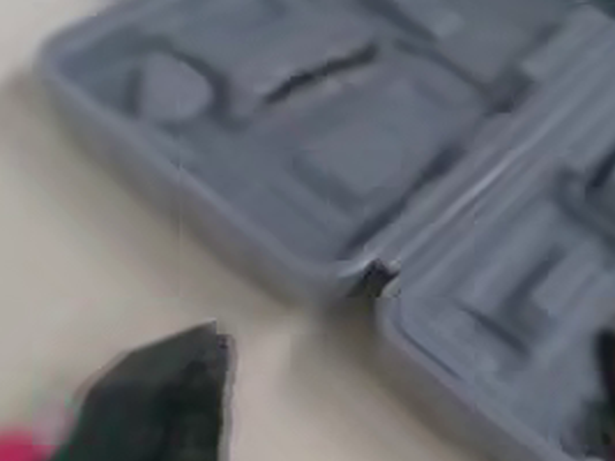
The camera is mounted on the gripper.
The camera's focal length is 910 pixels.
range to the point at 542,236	25.1cm.
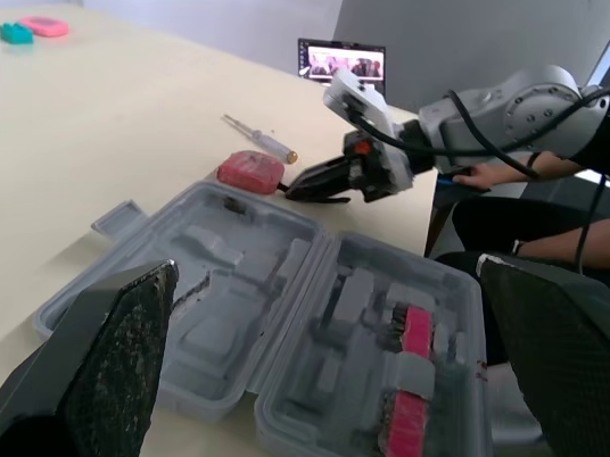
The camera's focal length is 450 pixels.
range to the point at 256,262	31.7cm.
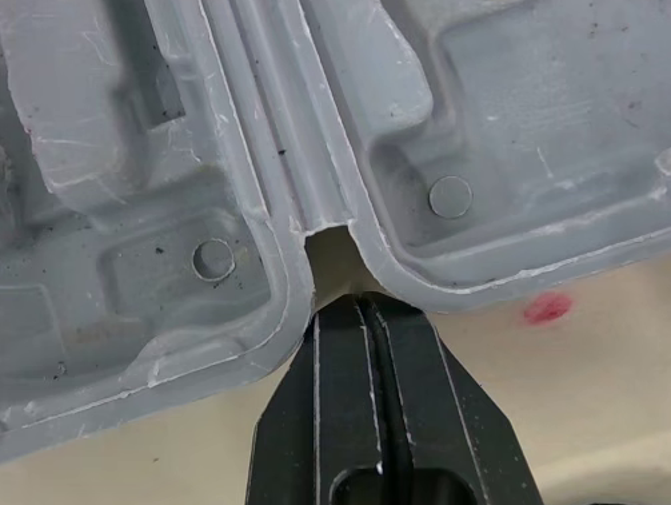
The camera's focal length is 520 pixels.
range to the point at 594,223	8.6cm.
